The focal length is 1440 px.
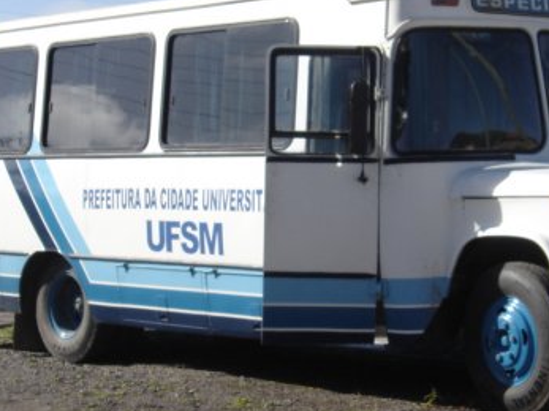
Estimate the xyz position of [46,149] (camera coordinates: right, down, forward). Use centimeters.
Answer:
(-201, -50, 1282)

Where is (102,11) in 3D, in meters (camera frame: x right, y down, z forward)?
(-1.49, -1.68, 12.45)

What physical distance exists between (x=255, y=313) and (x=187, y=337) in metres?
4.09

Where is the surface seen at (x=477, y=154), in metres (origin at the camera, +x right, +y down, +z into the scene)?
(1.40, -0.36, 9.92)

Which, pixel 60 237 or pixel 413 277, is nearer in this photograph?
pixel 413 277

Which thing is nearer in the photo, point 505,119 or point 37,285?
point 505,119

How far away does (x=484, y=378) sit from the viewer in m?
9.55

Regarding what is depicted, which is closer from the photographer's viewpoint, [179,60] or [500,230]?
[500,230]

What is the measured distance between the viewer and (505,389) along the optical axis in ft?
30.9

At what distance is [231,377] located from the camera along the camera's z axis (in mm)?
11854

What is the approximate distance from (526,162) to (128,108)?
3.64 meters

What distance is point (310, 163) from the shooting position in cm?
989

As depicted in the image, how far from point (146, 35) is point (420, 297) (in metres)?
3.55

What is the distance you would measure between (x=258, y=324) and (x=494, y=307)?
185 centimetres

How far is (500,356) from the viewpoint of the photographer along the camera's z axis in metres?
9.48

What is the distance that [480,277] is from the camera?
975 cm

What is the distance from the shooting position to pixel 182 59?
1152cm

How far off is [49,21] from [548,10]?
485 centimetres

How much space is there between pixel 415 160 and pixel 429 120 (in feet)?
1.00

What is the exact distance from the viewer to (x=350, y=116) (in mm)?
9634

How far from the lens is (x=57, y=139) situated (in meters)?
12.7
